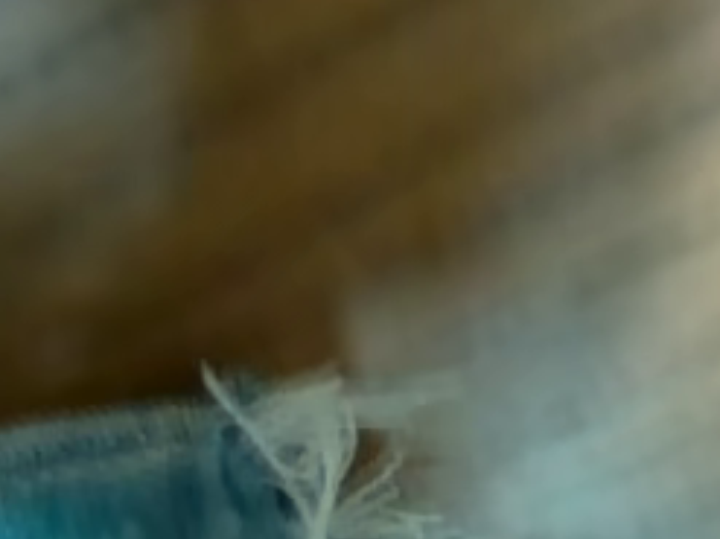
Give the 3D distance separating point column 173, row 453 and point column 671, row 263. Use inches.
2 in
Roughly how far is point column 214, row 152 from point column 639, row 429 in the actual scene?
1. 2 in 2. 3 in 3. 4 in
1
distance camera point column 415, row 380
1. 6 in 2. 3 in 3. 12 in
2
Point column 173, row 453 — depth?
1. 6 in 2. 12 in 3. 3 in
3
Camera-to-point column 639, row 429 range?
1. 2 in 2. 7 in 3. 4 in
3
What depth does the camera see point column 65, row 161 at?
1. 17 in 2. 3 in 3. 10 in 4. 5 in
2
